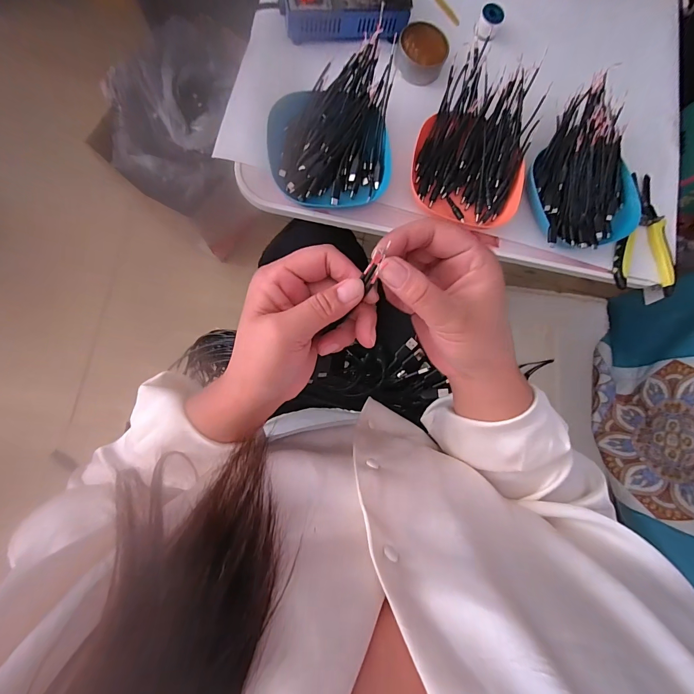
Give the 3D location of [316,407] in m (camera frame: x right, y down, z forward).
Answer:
(-0.040, 0.079, 0.466)

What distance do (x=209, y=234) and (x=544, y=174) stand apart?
619mm

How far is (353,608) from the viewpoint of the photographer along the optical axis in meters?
0.188

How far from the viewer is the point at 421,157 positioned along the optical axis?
1.420ft

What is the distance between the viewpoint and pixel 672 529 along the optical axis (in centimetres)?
63.5

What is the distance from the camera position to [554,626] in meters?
0.186

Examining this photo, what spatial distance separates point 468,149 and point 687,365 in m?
0.621

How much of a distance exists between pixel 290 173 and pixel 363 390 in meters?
0.273

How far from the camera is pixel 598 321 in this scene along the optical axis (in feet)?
2.803

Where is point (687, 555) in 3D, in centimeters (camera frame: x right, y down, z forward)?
(58.0, 35.6, 60.7)

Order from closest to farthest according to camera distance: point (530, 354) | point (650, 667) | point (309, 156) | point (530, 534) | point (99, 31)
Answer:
point (650, 667) → point (530, 534) → point (309, 156) → point (530, 354) → point (99, 31)

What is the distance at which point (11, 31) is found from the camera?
102.8 centimetres

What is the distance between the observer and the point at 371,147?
1.371 feet

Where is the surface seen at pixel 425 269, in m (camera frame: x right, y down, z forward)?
(0.058, -0.057, 0.262)

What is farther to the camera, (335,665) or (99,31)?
(99,31)

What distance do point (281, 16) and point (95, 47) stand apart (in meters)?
1.255

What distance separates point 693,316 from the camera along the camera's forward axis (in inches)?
27.56

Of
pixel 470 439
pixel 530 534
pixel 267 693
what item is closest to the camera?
pixel 267 693

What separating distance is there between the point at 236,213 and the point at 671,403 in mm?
958

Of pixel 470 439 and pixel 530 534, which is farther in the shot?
pixel 470 439

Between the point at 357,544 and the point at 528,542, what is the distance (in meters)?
0.126

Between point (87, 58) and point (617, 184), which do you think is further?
point (87, 58)

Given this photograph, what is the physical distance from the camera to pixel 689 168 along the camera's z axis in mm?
661
